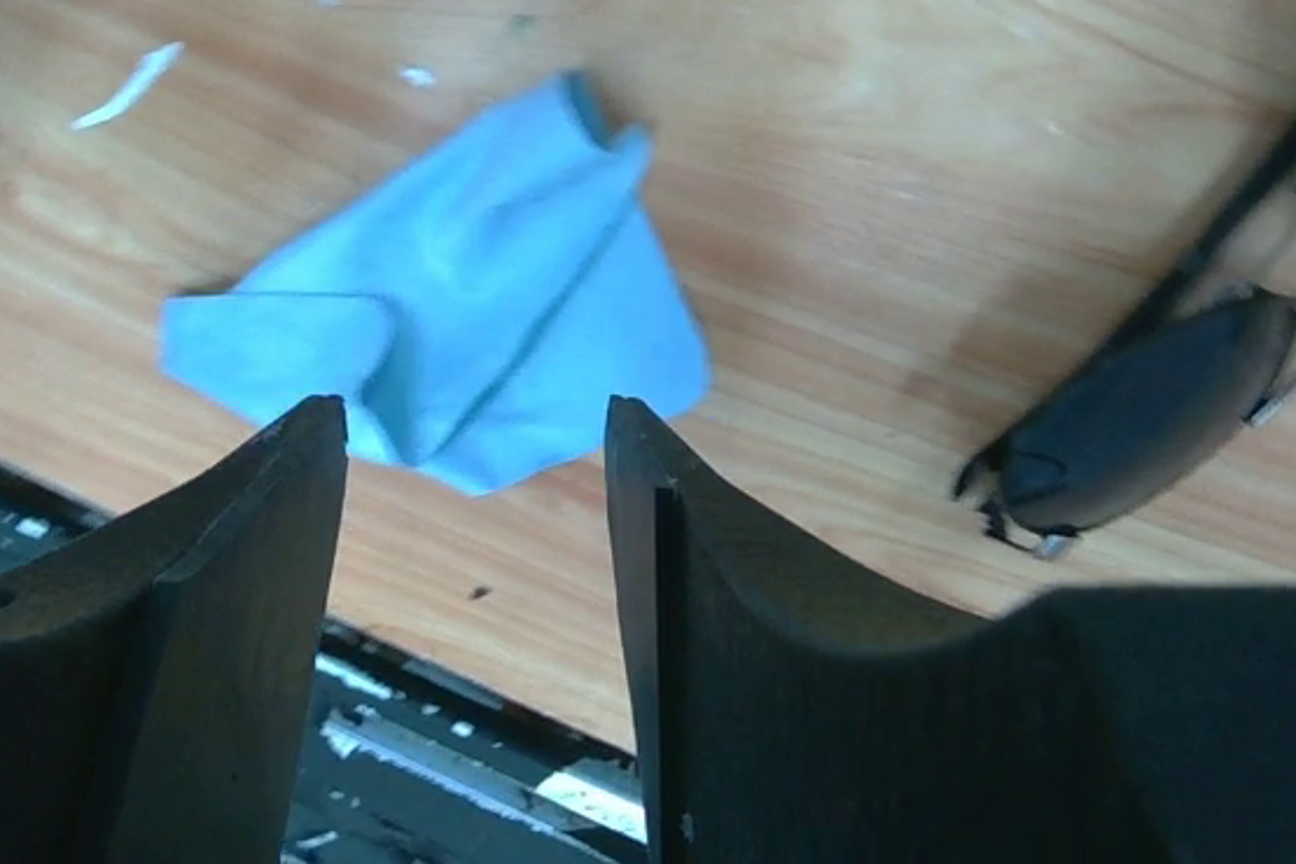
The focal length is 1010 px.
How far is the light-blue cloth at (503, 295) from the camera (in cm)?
22.5
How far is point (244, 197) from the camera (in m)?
0.236
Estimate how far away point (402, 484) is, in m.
0.244
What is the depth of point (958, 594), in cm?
21.8
